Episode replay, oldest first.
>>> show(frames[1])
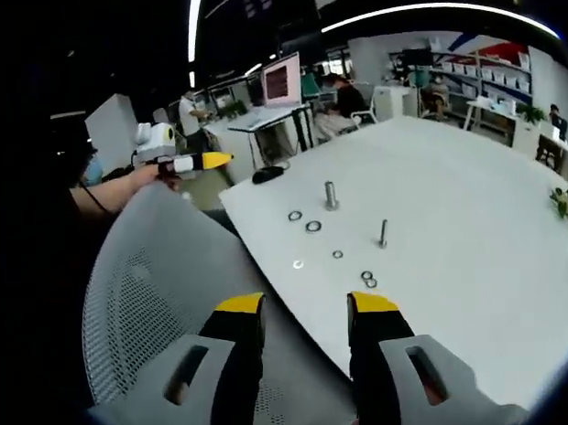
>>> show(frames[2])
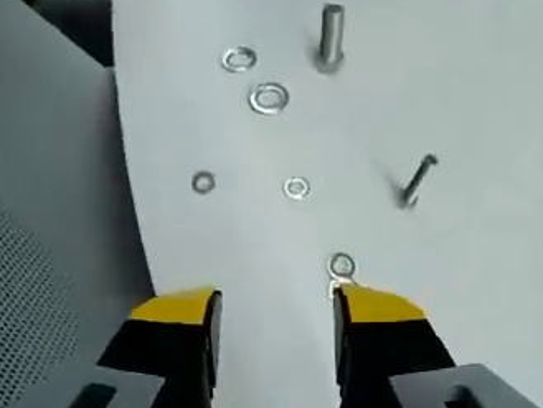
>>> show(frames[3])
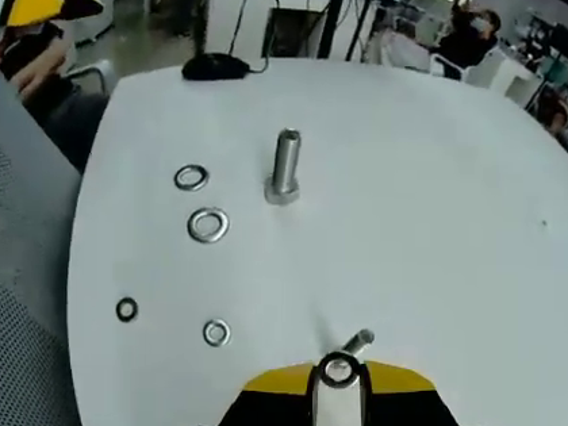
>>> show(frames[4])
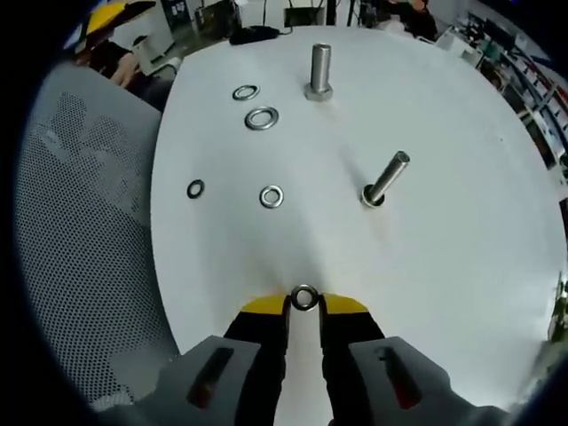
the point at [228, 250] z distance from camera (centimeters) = 13.7
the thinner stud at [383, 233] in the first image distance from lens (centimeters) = 29.7
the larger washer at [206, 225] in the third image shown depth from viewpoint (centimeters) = 24.2
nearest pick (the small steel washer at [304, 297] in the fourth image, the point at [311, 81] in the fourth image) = small steel washer at [304, 297] in the fourth image
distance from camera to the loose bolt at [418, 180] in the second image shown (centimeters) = 22.5
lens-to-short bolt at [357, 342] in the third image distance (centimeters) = 13.9
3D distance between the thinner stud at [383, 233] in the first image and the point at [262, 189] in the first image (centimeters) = 40.9
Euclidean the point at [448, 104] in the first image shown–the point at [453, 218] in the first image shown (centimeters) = 520.9
